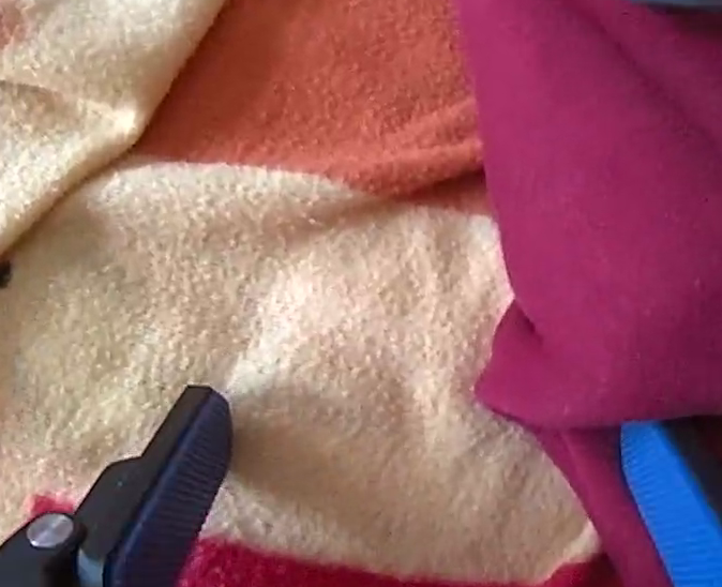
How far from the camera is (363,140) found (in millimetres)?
148

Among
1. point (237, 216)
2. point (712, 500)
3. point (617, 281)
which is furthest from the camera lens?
point (237, 216)

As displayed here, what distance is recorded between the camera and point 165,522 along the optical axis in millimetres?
89

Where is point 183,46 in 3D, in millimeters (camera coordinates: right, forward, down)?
(-41, 138, -55)

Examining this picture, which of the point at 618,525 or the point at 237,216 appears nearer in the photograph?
the point at 618,525

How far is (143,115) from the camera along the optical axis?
0.439 feet

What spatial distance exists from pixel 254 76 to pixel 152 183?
39mm

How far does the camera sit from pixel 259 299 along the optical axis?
0.432 feet

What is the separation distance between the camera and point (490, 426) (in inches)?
5.12

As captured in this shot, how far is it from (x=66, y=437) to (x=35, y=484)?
0.46 inches

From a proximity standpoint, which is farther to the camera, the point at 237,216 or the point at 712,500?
the point at 237,216

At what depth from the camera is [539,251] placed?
12.1cm

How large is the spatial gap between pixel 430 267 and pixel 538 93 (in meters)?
0.04

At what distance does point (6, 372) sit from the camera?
11.7 cm

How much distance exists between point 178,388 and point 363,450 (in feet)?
0.12

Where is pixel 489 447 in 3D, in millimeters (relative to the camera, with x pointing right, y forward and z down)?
(25, 128, 31)

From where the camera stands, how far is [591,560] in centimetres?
11.6

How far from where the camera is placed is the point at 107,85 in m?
0.13

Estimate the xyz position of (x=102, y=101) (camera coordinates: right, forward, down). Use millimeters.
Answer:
(-57, 130, -40)

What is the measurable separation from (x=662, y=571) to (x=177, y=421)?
0.09 metres

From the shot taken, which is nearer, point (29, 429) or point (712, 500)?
point (712, 500)

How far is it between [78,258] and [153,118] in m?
0.04

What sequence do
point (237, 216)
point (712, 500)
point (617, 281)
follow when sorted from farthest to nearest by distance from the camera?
point (237, 216) → point (617, 281) → point (712, 500)
